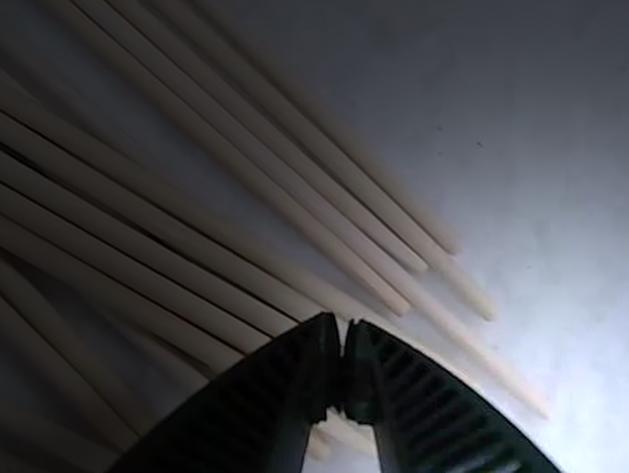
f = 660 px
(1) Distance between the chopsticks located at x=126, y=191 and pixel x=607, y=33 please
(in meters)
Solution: 0.159
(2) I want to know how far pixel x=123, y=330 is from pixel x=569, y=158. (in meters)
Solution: 0.134
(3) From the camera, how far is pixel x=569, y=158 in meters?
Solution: 0.195
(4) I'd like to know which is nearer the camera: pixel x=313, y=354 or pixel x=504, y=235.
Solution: pixel x=313, y=354
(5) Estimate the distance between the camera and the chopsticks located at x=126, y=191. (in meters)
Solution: 0.161
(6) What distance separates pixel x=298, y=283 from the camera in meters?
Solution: 0.162
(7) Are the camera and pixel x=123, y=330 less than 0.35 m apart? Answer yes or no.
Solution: Yes
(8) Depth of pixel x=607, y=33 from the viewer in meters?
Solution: 0.213
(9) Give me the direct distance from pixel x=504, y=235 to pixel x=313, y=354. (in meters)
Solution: 0.086
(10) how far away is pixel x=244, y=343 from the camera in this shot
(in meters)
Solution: 0.156
